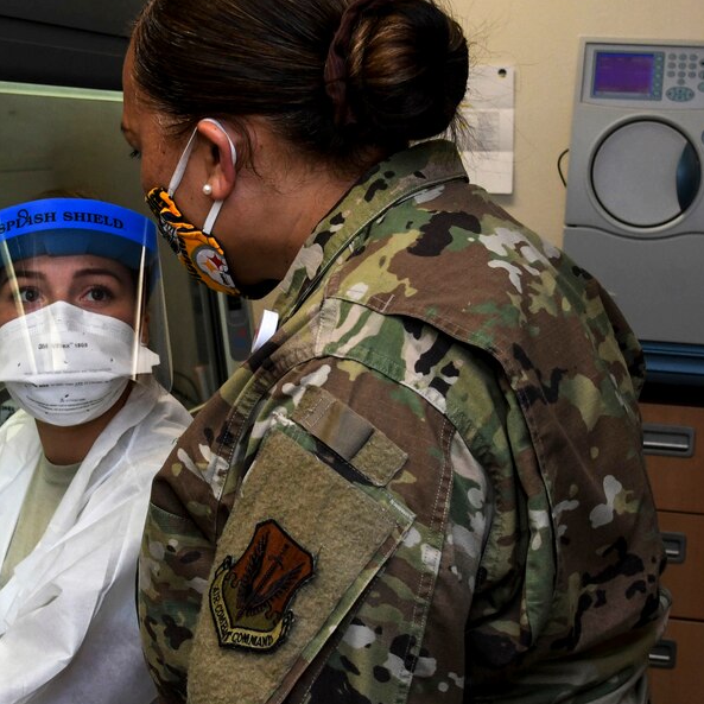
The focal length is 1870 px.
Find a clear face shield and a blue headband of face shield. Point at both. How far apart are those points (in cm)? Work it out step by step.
Clear face shield: at (67, 305), depth ≈ 203.3 cm
Blue headband of face shield: at (63, 235), depth ≈ 205.3 cm
Offset in the image plane ≈ 7.8 cm
Depth offset = 205.3 - 203.3 = 2.0 cm
Straight-line distance = √(offset in the image plane² + depth offset²) = √(7.8² + 2.0²) = 8.1 cm
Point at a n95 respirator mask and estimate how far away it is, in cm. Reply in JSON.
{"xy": [65, 363], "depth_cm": 201.2}
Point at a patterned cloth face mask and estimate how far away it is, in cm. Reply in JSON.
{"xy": [190, 234], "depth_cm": 168.1}
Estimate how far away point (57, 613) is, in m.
1.898
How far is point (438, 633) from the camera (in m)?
1.447
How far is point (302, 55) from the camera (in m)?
1.562
